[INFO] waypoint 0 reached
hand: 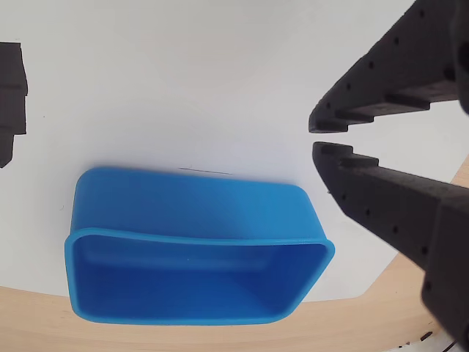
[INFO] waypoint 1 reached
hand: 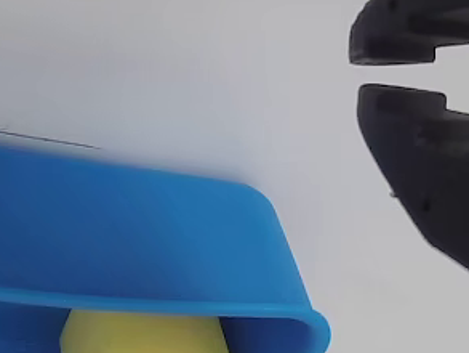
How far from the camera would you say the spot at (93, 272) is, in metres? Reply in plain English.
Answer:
Approximately 0.206 metres.
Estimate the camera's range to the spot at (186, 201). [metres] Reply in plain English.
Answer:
Looks like 0.250 metres.
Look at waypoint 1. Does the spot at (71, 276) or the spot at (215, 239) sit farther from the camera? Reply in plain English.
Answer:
The spot at (215, 239) lies farther out.
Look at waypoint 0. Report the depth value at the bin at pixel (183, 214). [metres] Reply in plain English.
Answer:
0.217 metres, roughly.
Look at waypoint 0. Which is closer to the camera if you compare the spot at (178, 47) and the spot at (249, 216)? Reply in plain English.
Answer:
That's the spot at (178, 47).
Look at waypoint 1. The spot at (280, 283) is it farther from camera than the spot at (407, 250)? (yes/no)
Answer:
no
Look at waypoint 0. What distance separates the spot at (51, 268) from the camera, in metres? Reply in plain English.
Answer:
Maybe 0.308 metres.
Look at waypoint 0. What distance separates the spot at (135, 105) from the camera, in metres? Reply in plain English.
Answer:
Depth: 0.213 metres.
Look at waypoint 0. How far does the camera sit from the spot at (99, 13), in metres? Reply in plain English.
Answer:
Its depth is about 0.174 metres.
